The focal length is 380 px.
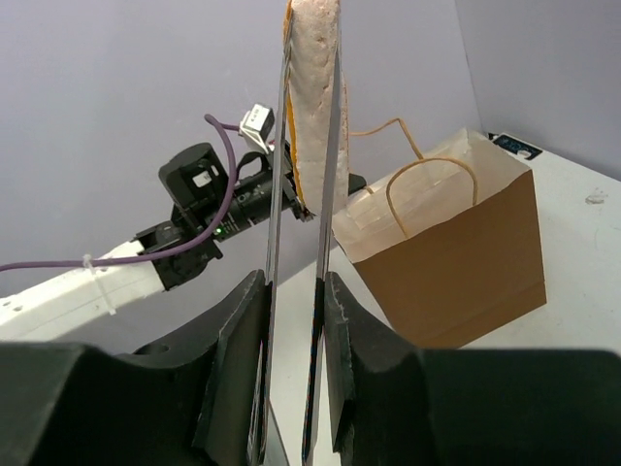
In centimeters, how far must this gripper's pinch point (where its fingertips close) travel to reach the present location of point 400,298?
33.8

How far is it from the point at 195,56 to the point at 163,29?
0.06m

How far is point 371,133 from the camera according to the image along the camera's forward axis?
775mm

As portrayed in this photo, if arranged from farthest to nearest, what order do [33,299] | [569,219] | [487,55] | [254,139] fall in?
[487,55], [569,219], [254,139], [33,299]

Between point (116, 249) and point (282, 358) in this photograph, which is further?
point (282, 358)

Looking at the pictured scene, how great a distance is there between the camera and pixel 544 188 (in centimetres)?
68.3

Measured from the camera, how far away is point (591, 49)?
0.54 m

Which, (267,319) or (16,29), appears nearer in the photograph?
(267,319)

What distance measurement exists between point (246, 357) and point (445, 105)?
83.1 cm

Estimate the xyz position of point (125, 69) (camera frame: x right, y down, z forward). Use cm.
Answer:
(-28.1, -25.7, 57.1)

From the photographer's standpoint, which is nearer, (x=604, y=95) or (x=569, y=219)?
(x=604, y=95)

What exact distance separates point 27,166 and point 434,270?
62.5 cm

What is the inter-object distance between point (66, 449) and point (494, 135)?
0.95m

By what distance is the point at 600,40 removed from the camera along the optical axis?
0.52 meters

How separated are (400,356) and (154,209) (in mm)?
703

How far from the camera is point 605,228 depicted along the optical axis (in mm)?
583

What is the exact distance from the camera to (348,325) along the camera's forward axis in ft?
0.30

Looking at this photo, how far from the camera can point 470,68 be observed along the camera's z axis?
0.78 meters

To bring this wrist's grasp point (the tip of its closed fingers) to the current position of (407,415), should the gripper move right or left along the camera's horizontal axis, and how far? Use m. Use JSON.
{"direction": "right", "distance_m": 0.016}

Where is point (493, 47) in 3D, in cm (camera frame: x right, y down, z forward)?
(33.6, -35.3, 69.2)

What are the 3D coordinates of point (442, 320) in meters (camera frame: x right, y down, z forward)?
(0.178, 0.111, 0.511)

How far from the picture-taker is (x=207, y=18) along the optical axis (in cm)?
57.6

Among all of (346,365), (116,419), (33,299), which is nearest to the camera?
(116,419)

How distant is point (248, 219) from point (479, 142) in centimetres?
29.2

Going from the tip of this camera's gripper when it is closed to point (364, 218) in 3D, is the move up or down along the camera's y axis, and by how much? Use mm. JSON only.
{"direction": "up", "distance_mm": 41}

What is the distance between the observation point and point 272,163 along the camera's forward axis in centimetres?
48.6

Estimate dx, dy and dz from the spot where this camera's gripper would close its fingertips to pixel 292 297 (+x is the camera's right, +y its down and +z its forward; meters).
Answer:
(-0.032, 0.107, 0.653)
